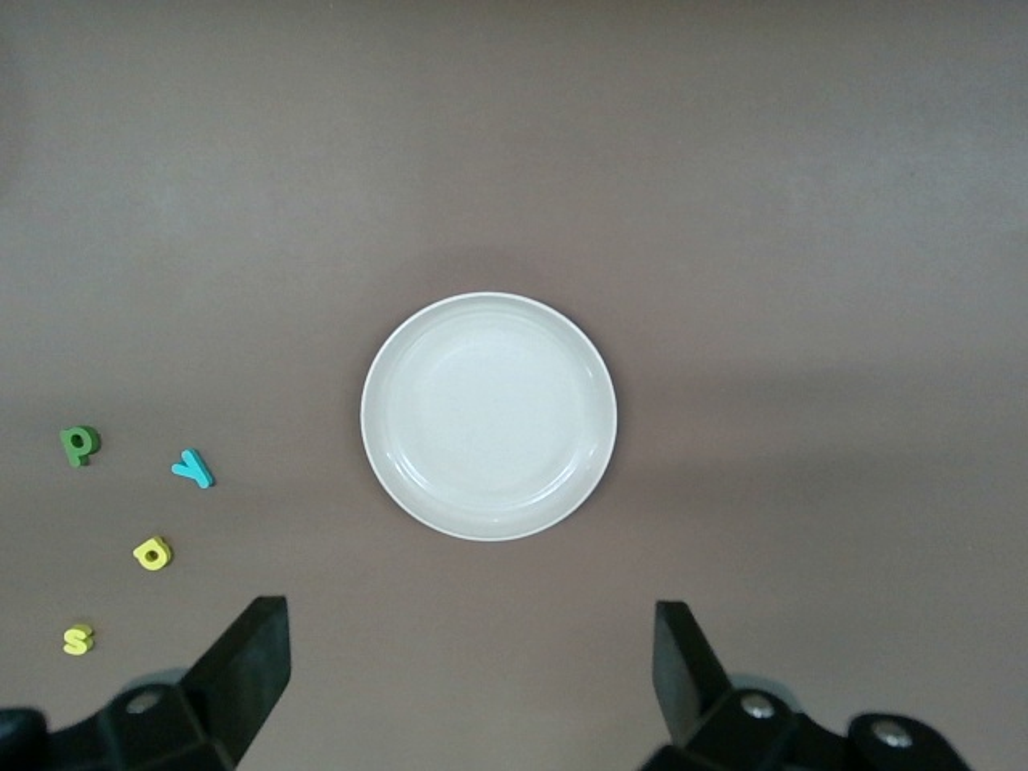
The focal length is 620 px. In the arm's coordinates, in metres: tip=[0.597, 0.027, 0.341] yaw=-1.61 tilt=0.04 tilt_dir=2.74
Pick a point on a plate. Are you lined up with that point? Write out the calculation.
Plate: pixel (490, 408)
Spot straight below the gripper: (506, 397)
Offset right in the picture ≈ -0.014 m
Offset up in the picture ≈ -0.009 m
Picture right, in the arm's axes = (cos(yaw), sin(yaw)) = (cos(-1.61), sin(-1.61)) = (-0.039, -0.999)
Picture up, in the arm's axes = (-sin(yaw), cos(yaw)) = (0.999, -0.039)
Move = offset right × picture right + offset up × picture up = -0.014 × (-0.039, -0.999) + (-0.009) × (0.999, -0.039) = (-0.008, 0.014) m
Target = tip + move = (0.597, 0.027) + (-0.008, 0.014) = (0.589, 0.041) m
Length of the move = √((-0.008)² + 0.014²) = 0.016 m
Lined up (within 0.02 m)? 0.016 < 0.02, so yes
